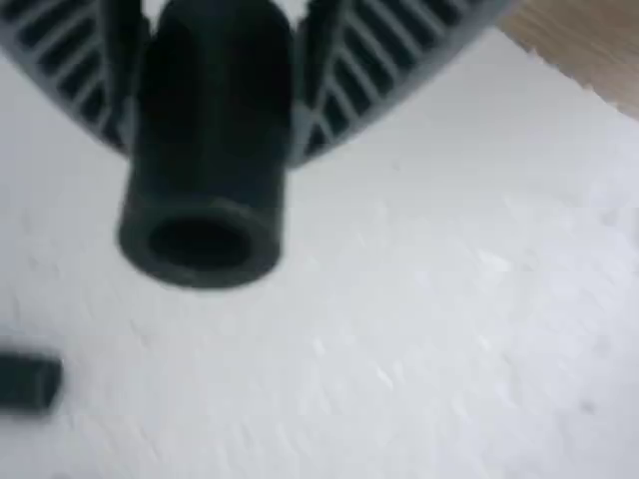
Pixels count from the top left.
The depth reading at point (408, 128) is 10.8 inches.
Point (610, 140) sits 11.0 inches from the camera.
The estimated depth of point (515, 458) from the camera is 11.9 inches.
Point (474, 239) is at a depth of 11.2 inches.
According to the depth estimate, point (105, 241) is 10.9 inches from the camera.
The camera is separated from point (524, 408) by 11.7 inches.
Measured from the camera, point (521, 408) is 11.7 inches away.
